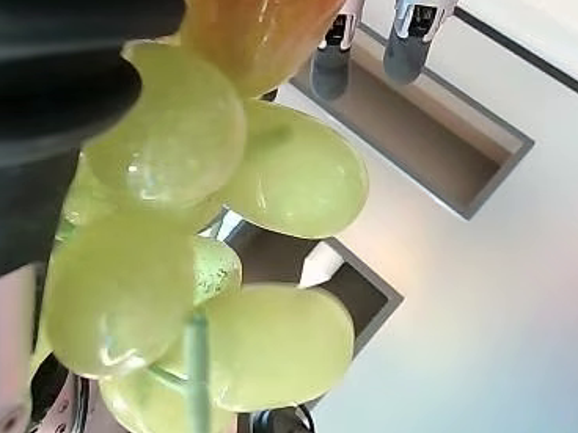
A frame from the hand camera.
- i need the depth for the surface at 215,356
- roughly 0.105 m
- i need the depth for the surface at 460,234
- roughly 1.323 m
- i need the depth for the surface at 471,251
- roughly 1.306 m
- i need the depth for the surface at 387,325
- roughly 1.299 m
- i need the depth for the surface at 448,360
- roughly 1.252 m
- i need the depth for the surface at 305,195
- roughly 0.109 m
